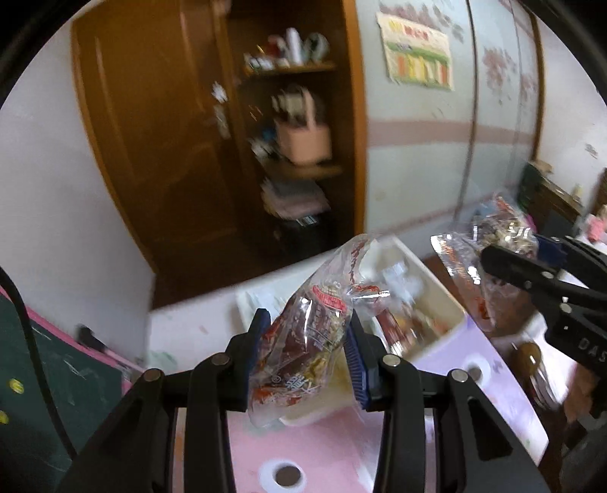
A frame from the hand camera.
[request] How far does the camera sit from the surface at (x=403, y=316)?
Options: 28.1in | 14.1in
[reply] 14.1in
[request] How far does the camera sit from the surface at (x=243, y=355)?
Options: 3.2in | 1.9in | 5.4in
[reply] 3.2in
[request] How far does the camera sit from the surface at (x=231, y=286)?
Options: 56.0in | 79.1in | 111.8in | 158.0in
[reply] 56.0in
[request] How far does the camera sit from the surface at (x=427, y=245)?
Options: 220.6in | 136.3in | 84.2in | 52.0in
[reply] 52.0in
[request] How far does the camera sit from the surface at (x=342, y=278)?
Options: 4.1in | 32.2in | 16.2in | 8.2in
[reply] 4.1in
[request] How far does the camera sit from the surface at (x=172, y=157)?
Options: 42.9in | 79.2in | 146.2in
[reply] 42.9in
